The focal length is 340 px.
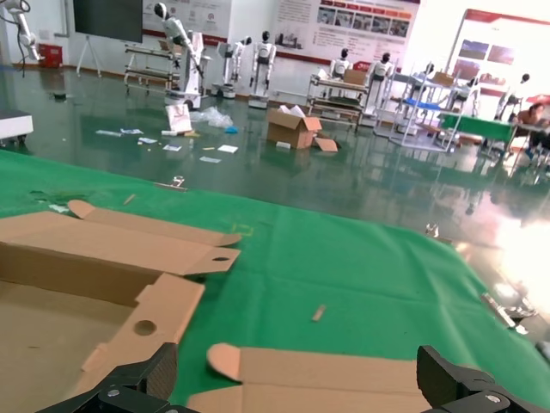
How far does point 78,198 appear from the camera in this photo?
63.4 cm

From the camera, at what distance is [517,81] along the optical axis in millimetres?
5050

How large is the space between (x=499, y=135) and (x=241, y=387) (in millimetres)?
5488

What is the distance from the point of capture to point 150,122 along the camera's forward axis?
419.2 cm

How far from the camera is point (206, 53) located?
5.87 metres

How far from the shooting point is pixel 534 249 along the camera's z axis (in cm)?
267.4

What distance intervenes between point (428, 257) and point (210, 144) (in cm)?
344.9

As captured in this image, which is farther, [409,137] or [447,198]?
[409,137]

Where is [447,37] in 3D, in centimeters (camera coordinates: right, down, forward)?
(265.1, -266.3, 517.9)

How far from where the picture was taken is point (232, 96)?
19.719ft

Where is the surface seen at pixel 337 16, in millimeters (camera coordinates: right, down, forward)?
(995, -3159, 5499)

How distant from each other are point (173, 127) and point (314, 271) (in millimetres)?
3684

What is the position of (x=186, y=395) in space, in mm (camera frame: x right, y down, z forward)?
(-84, 175, 313)

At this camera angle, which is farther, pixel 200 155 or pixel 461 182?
pixel 461 182

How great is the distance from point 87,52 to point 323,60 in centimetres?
413.4

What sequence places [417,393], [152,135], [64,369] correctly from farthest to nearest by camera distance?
1. [152,135]
2. [417,393]
3. [64,369]

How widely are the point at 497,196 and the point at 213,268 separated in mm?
4195

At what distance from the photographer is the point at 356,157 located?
421.5 cm

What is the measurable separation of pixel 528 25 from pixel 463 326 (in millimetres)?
6214

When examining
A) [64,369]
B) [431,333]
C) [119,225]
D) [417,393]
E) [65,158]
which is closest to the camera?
[64,369]

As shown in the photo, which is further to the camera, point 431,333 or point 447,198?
point 447,198

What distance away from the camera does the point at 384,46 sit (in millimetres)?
5474

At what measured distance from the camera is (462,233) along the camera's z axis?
2751 mm
